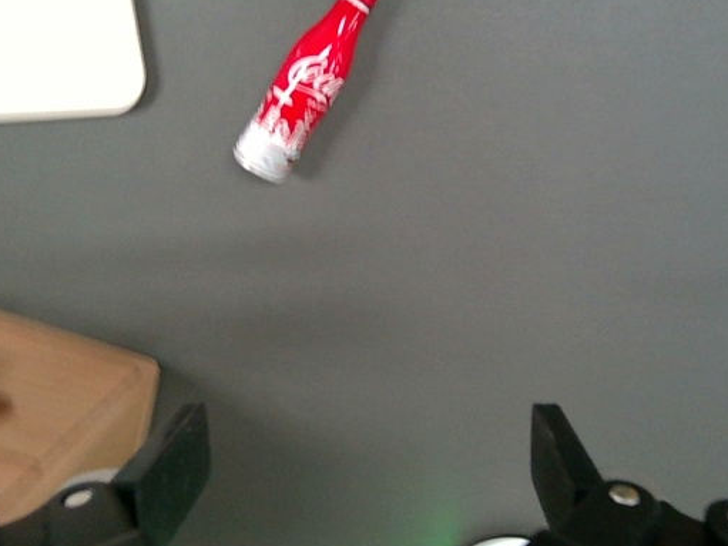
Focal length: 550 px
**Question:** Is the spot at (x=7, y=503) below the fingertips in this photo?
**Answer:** Yes.

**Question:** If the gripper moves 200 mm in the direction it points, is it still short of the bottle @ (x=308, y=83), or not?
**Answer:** Yes.

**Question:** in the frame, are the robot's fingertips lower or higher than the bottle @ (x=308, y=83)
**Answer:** Lower.

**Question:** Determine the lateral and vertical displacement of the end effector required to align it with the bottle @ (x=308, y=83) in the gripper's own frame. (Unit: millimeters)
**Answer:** 65 mm left, 131 mm up.

